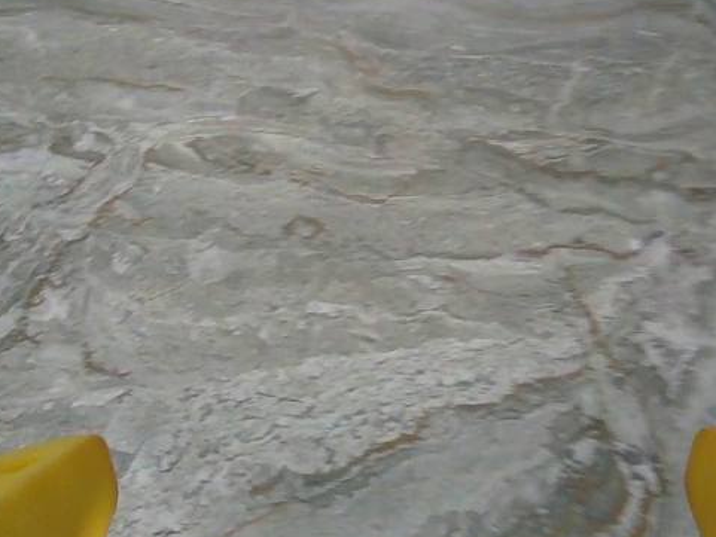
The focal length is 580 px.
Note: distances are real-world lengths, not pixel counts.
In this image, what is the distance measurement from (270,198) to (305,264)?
0.035 metres

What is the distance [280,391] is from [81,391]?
0.059 meters

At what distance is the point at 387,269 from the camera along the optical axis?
205 mm

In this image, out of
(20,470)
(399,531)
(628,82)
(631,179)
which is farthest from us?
(628,82)

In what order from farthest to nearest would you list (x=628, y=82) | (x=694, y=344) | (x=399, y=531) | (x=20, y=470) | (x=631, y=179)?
(x=628, y=82), (x=631, y=179), (x=694, y=344), (x=399, y=531), (x=20, y=470)

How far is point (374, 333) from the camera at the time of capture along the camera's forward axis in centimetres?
19.0

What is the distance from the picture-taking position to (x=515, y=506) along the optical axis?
0.157m

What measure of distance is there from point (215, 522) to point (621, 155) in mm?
208

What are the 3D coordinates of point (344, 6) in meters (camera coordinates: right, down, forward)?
(-0.007, -0.144, 0.312)

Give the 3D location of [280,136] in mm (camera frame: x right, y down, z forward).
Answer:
(-33, -57, 248)

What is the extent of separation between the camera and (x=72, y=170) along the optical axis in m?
0.236

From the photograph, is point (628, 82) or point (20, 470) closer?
point (20, 470)

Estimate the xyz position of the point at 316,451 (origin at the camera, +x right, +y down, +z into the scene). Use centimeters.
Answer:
(-1.1, 5.1, 16.7)

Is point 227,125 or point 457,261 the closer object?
point 457,261

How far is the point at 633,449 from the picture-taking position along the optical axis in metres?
0.166

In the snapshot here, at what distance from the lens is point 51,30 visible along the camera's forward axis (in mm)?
296

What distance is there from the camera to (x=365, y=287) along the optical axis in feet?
0.659

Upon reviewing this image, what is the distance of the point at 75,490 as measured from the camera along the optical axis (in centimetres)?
8.8

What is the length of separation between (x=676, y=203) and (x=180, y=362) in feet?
0.639

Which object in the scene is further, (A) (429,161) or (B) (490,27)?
(B) (490,27)

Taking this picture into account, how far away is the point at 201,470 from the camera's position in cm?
16.5

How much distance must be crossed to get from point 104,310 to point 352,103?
13.6 cm

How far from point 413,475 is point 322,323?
0.184ft
